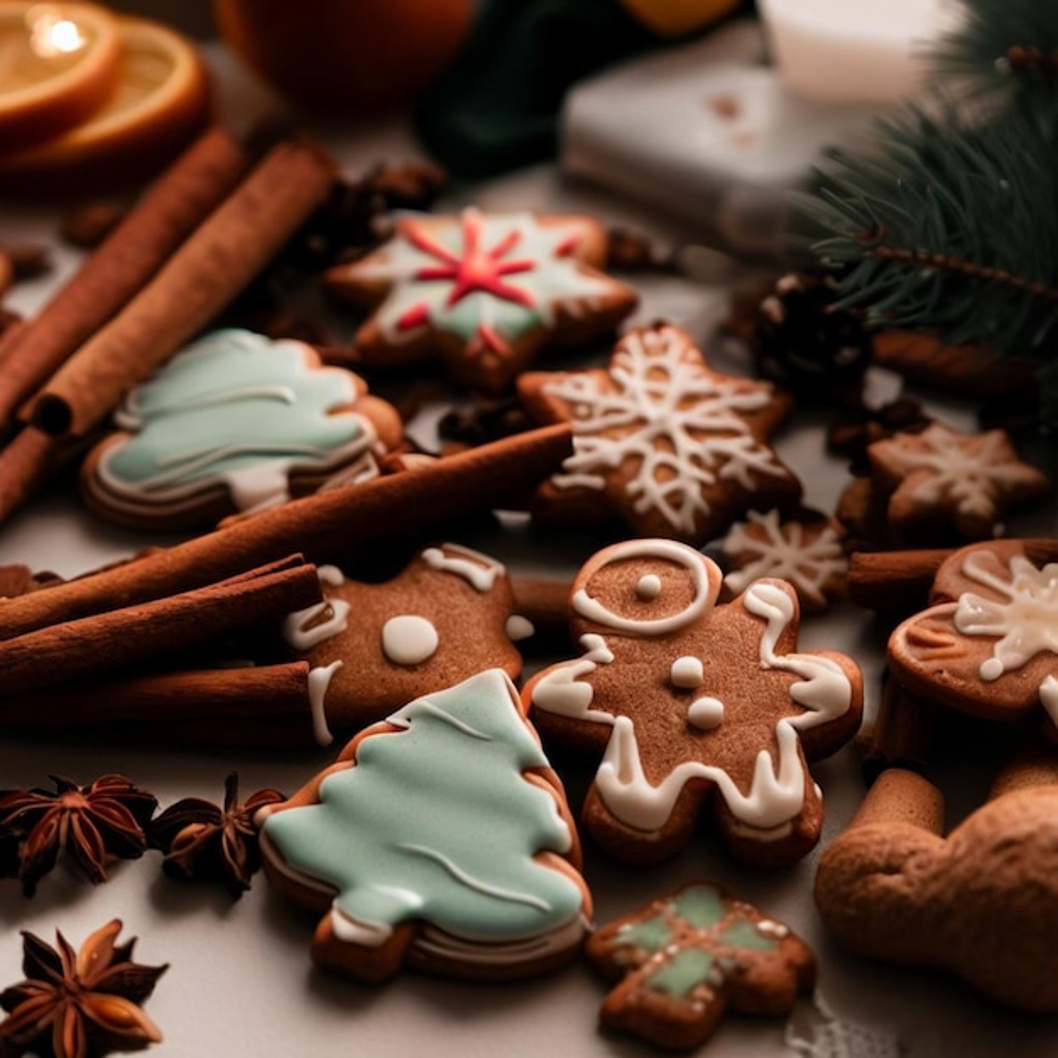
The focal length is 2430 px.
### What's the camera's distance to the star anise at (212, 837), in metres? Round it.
Its depth is about 0.49 metres.

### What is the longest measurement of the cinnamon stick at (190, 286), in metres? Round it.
0.10 metres or so.

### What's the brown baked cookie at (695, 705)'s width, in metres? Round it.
Somewhere near 0.07 metres.

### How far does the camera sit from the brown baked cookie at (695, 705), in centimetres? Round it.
That's 49 centimetres.

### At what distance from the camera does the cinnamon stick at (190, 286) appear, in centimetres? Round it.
About 60 centimetres from the camera.

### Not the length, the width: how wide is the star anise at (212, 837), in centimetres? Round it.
3 centimetres or so.

